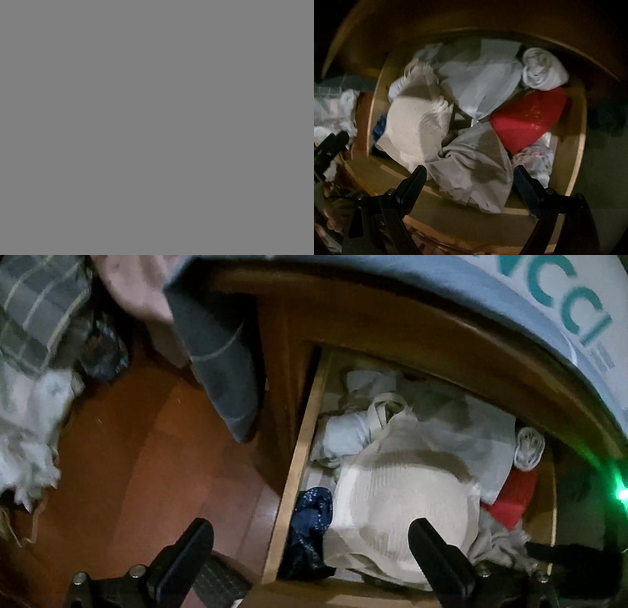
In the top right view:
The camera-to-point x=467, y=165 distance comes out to 5.1 inches.
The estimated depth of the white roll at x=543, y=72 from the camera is 4.3 inches.
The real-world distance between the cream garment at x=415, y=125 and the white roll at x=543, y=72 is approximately 6.4 inches.
